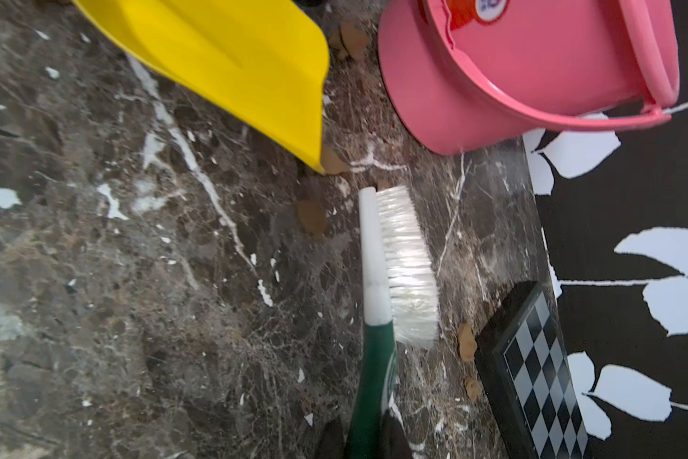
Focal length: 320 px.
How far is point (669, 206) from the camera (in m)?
0.418
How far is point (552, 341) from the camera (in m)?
0.407
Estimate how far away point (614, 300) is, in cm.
48.2
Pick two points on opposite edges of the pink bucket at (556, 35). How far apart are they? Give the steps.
Actual size ~ 23.7 cm
Edges: (381, 66), (673, 27)
Apparent size = sqrt((673 - 381)**2 + (66 - 27)**2) = 295 px
